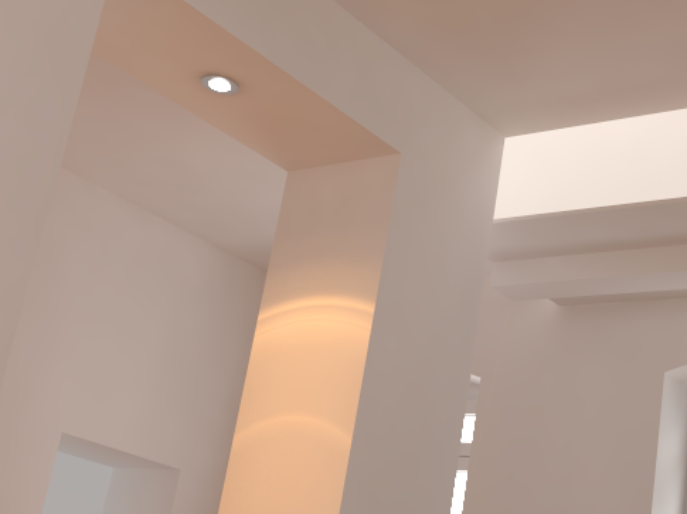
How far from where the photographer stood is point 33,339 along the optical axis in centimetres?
689

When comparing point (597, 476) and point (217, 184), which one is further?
point (217, 184)

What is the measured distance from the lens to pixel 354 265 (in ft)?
16.6

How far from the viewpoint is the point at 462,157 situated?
5470 mm

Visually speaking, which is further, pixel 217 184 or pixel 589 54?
pixel 217 184

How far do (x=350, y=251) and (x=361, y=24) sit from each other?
0.91 m

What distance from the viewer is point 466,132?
18.1 ft

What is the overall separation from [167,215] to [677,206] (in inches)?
135

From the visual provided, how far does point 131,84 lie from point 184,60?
131 centimetres

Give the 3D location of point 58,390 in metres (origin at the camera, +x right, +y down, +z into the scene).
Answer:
(-1.55, 0.73, 6.99)

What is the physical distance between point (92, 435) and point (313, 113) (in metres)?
2.99

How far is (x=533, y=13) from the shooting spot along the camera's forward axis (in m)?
4.70

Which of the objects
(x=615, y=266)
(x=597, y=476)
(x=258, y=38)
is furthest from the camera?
(x=597, y=476)

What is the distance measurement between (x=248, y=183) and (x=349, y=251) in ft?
6.08

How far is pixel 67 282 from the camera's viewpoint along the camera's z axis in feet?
23.3

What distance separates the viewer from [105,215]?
734 cm

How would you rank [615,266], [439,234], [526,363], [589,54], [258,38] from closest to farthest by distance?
[258,38] → [589,54] → [439,234] → [615,266] → [526,363]

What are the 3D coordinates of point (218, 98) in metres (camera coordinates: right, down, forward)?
(-0.48, -0.62, 4.95)

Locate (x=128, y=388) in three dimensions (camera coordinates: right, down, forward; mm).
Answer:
(-1240, 763, 7357)

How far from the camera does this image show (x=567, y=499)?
6260 millimetres

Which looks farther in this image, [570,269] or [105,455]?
[105,455]

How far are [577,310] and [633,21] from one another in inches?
91.6

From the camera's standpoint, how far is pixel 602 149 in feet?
22.7
